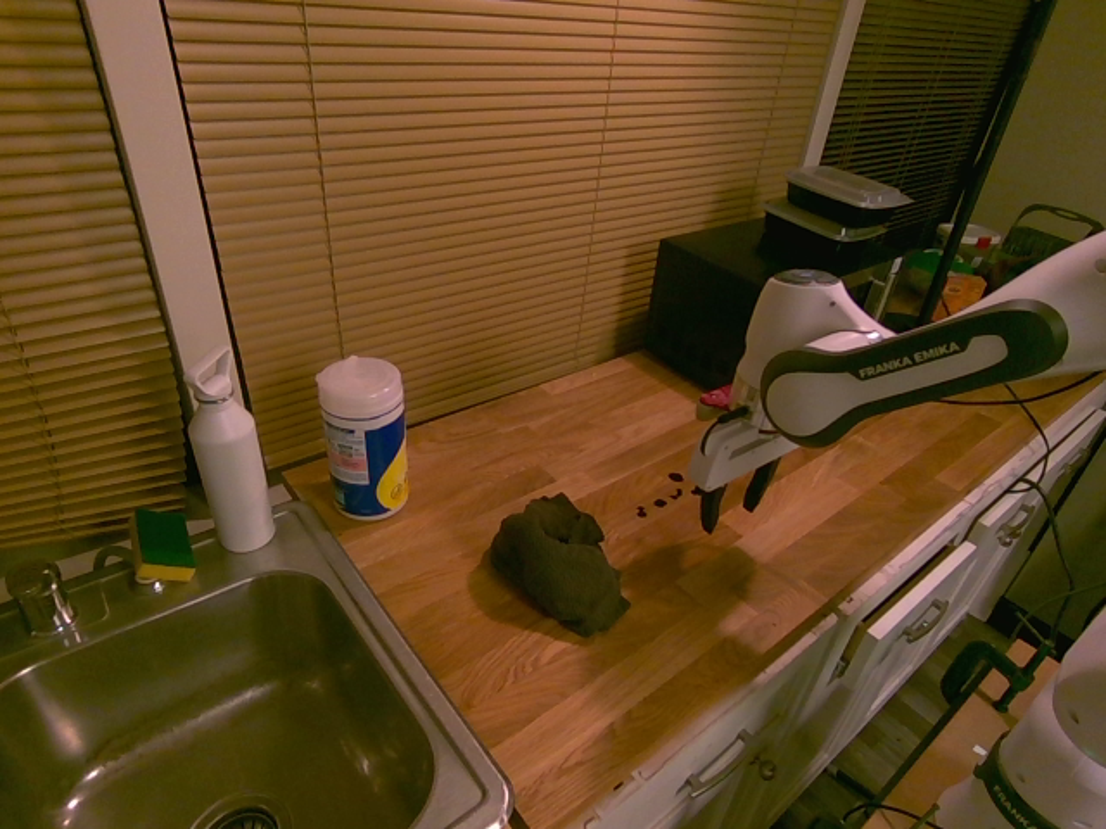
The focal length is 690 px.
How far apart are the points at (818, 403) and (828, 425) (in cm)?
2.4
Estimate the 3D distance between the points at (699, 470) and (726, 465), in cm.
3.3
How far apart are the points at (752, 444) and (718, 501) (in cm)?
8.6
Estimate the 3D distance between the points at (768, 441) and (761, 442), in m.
0.013
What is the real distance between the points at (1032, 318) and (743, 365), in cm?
31.0
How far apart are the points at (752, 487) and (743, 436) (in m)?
0.166
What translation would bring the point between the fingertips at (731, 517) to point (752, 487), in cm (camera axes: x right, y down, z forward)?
3.0, -3.9, 0.8
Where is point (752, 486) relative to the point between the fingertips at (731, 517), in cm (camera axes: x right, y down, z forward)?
3.0, -4.1, 0.7
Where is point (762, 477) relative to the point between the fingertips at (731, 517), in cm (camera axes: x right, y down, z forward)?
3.8, -5.5, -1.2
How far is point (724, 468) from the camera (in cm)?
81.2
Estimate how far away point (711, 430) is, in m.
0.780
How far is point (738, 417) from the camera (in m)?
0.797
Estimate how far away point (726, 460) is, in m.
0.805
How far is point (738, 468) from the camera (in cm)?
83.3
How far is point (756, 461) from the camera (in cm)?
85.2
